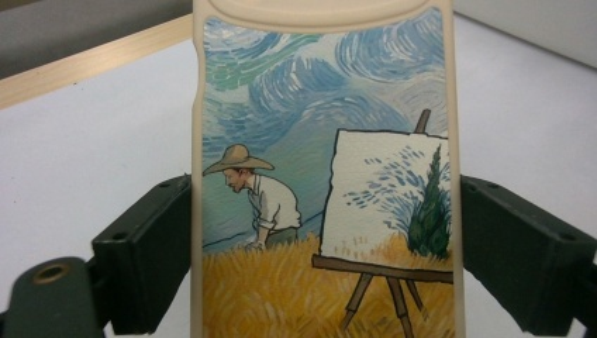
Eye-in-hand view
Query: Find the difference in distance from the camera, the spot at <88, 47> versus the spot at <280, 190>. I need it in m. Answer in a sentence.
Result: It's 1.454m deeper.
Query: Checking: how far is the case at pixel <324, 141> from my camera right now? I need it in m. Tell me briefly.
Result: Around 0.083m.
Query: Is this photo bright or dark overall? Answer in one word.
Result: Bright
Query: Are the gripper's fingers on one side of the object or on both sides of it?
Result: The black fingers are on both sides of it, one at its left edge and one at its right.
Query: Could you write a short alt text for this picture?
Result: Black gripper fingers on either side of a beige-edged case printed with a painter in a straw hat and a canvas on an easel in a wheat field.
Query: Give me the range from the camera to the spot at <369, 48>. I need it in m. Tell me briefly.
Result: Around 0.085m.
